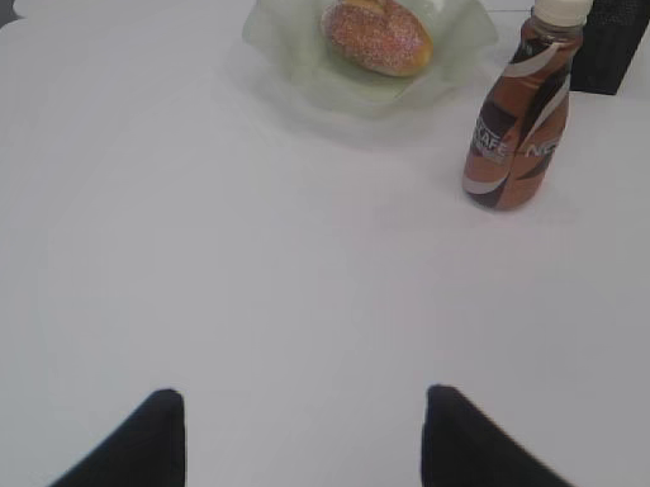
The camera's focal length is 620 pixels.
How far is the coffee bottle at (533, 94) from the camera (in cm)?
39.9
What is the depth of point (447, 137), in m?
0.533
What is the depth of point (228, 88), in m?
0.577
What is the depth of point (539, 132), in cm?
41.8
